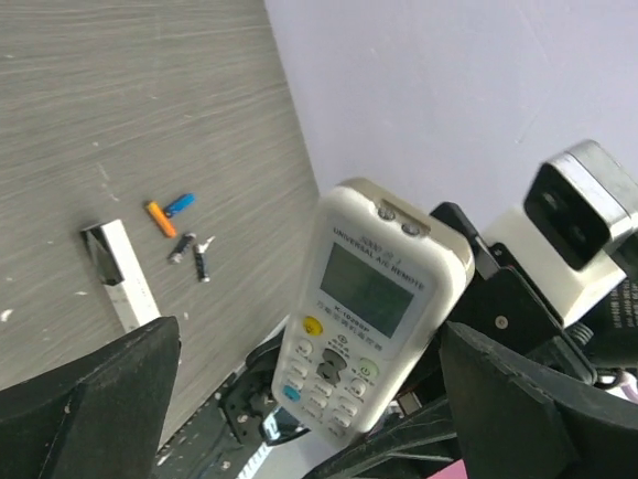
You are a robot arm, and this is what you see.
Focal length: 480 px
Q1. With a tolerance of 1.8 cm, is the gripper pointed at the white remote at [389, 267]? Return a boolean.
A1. false

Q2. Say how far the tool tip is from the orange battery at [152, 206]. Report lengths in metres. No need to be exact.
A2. 0.37 m

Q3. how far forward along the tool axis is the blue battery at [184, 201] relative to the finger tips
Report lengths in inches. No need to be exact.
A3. 12 in

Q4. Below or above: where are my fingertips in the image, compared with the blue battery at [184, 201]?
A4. below

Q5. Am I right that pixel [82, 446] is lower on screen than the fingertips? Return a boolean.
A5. true

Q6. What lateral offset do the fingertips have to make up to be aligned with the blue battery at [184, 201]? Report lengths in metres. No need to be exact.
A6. left: 0.14 m

